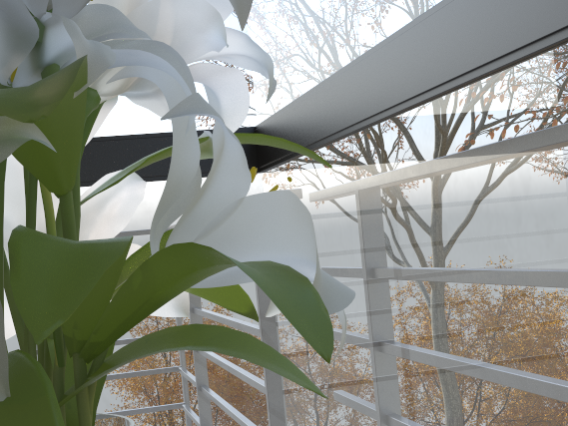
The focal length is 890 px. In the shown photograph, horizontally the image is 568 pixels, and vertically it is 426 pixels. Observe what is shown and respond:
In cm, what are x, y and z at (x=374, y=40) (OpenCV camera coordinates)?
(32, -61, 315)

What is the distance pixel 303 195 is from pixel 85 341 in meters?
3.05

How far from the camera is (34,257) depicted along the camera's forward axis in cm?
37

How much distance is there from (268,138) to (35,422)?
318 millimetres

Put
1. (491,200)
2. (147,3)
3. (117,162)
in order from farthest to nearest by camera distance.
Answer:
(491,200), (117,162), (147,3)

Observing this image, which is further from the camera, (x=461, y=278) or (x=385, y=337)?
(x=385, y=337)

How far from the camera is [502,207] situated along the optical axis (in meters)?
2.85

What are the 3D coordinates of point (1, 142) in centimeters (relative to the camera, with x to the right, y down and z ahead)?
(-13, -3, 41)

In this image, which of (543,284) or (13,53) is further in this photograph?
(543,284)

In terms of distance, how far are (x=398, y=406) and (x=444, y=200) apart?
2364 millimetres

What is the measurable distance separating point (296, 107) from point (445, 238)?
1.48m

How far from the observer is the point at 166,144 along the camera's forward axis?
174cm

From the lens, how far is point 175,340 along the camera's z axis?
1.72ft

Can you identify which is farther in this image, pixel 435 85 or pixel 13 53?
pixel 435 85

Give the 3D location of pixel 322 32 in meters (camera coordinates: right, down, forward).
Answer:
(0.84, -3.94, 19.54)

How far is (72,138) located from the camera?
471 mm

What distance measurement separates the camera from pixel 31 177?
527mm

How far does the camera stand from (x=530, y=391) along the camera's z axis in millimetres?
4473

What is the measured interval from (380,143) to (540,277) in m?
12.8

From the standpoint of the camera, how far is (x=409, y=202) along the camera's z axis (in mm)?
3009

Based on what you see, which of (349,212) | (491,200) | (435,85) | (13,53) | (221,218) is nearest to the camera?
(13,53)

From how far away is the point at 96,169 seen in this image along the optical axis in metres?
1.70

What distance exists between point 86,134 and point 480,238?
7.77 ft
